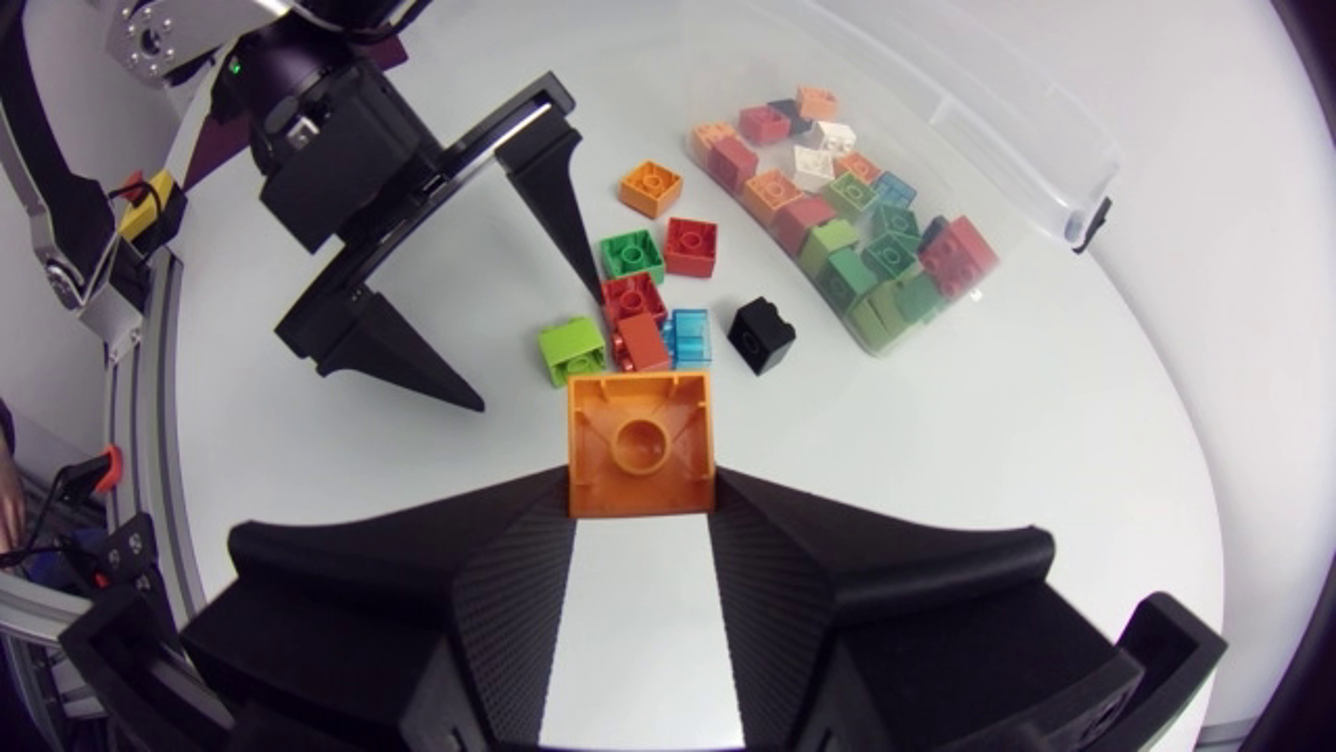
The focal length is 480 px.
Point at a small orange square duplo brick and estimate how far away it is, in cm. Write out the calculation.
Position in the image: (641, 441)
Edge pixels: (637, 374), (643, 514)
Apparent size = sqrt((643 - 637)^2 + (514 - 374)^2) = 140 px
Physical size: about 3.0 cm
Depth = focal length * physical size / apparent size = 480 * 3.0 / 140 = 10.3 cm
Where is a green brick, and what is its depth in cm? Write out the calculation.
Position in the image: (573, 345)
Edge pixels: (546, 360), (603, 338)
Apparent size = sqrt((603 - 546)^2 + (360 - 338)^2) = 61 px
Physical size: about 3.1 cm
Depth = focal length * physical size / apparent size = 480 * 3.1 / 61 = 24.4 cm
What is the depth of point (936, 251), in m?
0.196
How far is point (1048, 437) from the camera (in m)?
0.262
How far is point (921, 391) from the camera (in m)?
0.275
